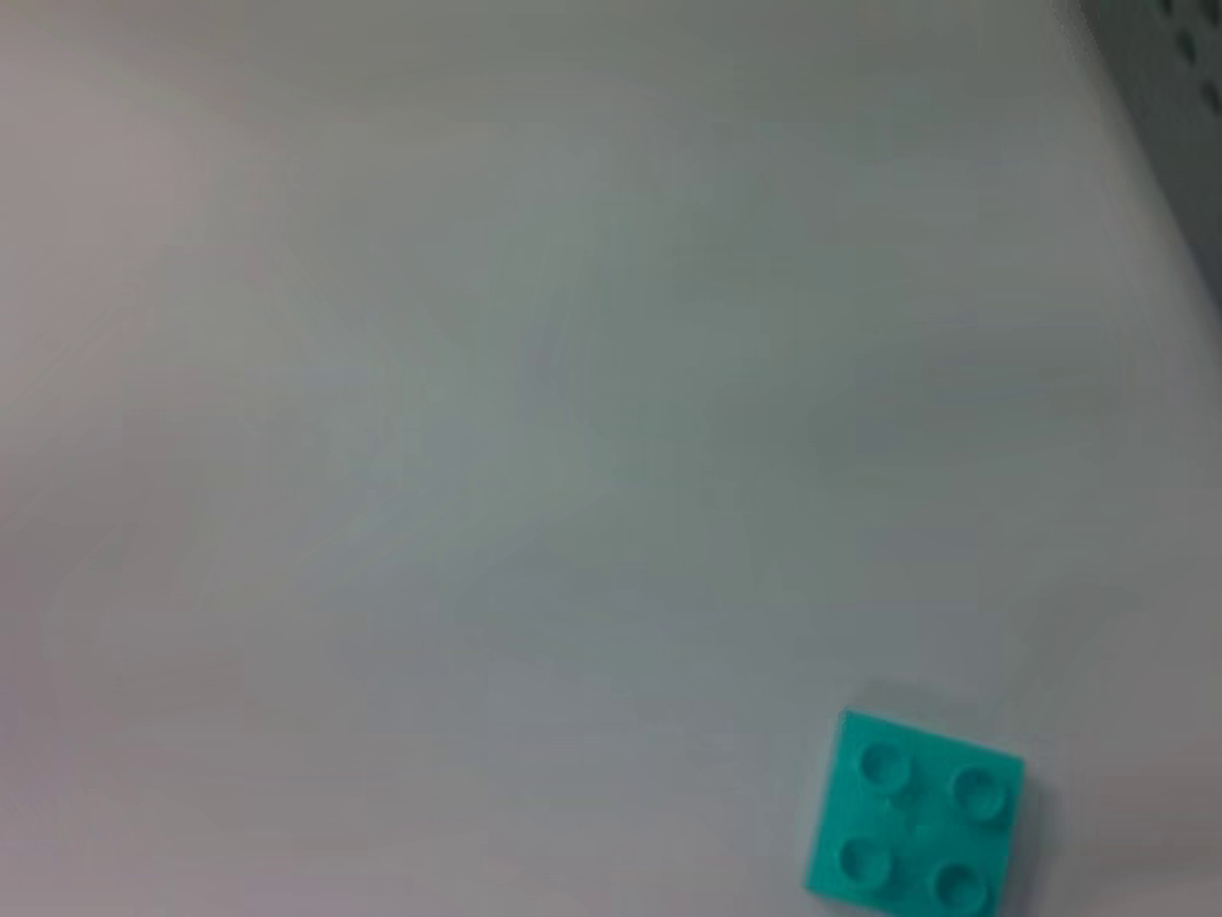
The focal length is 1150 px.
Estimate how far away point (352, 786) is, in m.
0.22
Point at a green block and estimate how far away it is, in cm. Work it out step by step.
Pixel: (923, 803)
Edges: (825, 802), (1010, 842)
Span in pixels = sqrt((1010 - 825)^2 + (842 - 802)^2) = 189 px
Real span ≈ 3.2 cm
Distance from the camera = focal length * real span / span in pixels = 1150 * 3.2 / 189 = 19.5 cm
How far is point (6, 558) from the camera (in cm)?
23.4
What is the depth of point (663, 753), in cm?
21.4
